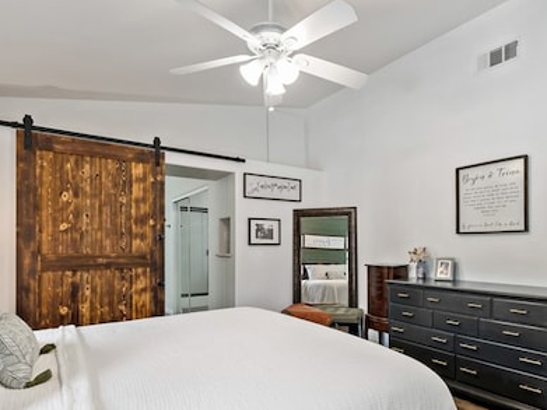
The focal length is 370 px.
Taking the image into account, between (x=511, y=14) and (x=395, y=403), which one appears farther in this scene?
(x=511, y=14)

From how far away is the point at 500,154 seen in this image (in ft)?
9.69

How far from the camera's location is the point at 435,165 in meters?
3.50

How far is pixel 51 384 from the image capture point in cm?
136

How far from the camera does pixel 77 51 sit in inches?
132

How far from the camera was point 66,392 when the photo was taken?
3.99 feet

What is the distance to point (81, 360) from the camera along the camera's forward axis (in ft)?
5.11

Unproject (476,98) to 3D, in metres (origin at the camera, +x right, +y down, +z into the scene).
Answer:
(1.81, -0.93, 3.18)

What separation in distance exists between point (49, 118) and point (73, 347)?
3.12 metres

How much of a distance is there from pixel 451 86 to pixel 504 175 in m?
1.04

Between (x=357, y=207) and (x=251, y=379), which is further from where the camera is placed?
(x=357, y=207)

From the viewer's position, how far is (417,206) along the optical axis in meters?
3.66

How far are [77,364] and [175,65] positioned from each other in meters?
2.87

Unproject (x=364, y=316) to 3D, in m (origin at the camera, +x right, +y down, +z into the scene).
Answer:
(1.03, 1.25, 3.95)

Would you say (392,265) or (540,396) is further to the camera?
(392,265)

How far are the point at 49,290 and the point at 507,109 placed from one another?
13.6 ft

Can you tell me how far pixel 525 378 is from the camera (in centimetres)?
218

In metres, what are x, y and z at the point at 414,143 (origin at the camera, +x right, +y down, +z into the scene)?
(1.48, -0.62, 3.75)

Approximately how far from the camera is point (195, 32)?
3.17 meters

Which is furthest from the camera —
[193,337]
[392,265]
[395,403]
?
[392,265]

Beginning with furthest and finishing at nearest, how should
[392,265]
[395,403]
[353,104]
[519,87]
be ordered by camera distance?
[353,104]
[392,265]
[519,87]
[395,403]

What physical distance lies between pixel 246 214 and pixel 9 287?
2.25 metres

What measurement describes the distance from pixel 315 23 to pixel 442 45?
2.09m
